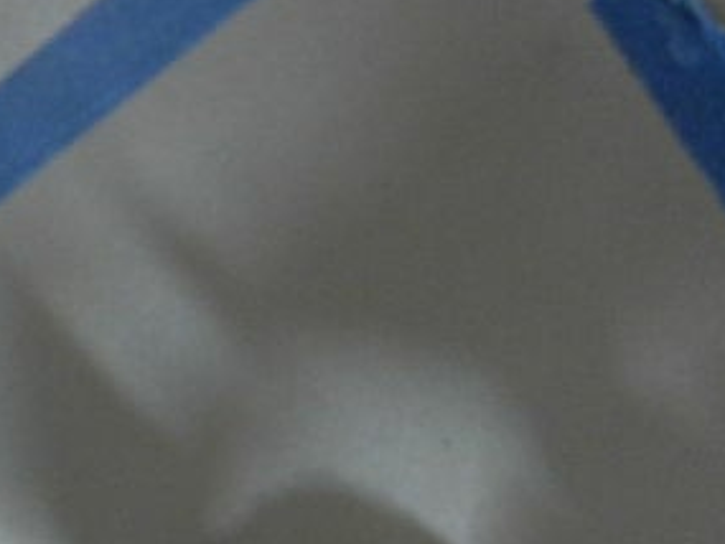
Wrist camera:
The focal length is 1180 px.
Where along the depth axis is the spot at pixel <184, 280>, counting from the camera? Maybe 0.132m.
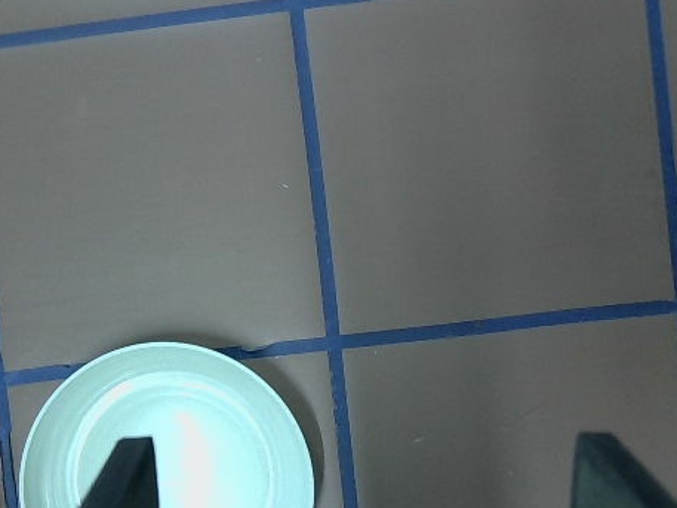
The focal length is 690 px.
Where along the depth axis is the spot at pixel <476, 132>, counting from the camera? Maybe 0.484m.
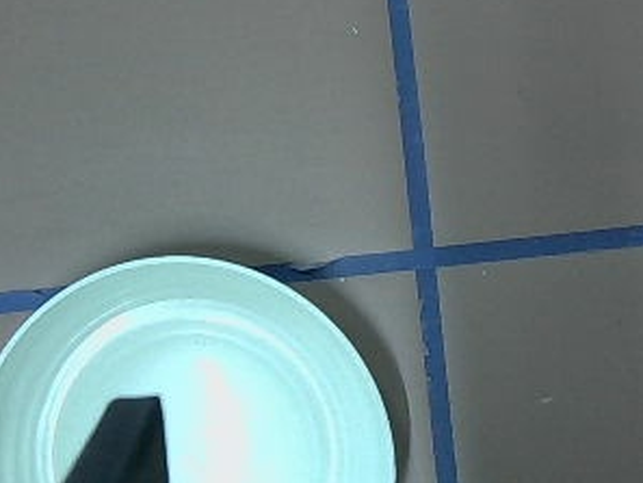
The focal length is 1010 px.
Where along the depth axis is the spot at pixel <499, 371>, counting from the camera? Maybe 0.484m.
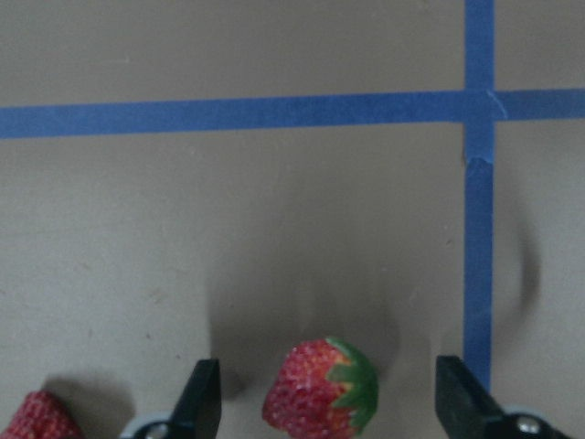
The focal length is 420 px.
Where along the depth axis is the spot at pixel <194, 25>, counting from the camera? Maybe 0.135m.
